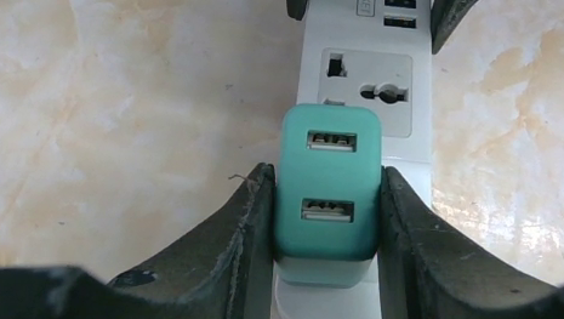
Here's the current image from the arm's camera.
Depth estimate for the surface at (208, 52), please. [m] 0.227 m
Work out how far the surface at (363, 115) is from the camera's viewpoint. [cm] 13.3 cm
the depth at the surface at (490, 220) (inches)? 8.0 in
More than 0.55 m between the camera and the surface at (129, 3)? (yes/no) no
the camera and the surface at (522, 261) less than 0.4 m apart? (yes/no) yes
